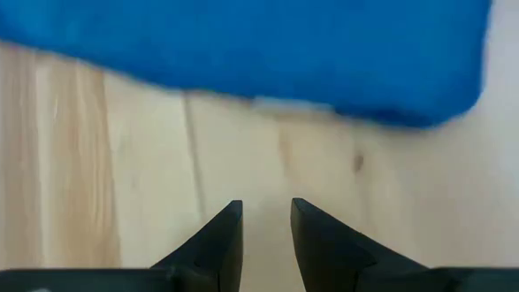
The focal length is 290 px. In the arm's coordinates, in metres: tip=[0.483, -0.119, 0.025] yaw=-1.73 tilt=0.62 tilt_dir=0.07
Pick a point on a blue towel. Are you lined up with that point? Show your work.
Blue towel: pixel (236, 53)
Going straight down, the gripper lands at: (269, 216)
Offset right in the picture ≈ -0.014 m
Offset up in the picture ≈ 0.081 m
Picture right, in the arm's axes = (cos(yaw), sin(yaw)) = (cos(-1.73), sin(-1.73)) = (-0.159, -0.987)
Picture up, in the arm's axes = (-sin(yaw), cos(yaw)) = (0.987, -0.159)
Move = offset right · picture right + offset up · picture up = -0.014 · (-0.159, -0.987) + 0.081 · (0.987, -0.159) = (0.082, 0.001) m
Target = tip + move = (0.483, -0.119) + (0.082, 0.001) = (0.565, -0.118) m
Distance to move = √(0.082² + 0.001²) = 0.082 m
Lined up (within 0.02 m)? 0.082 ≥ 0.02, so no
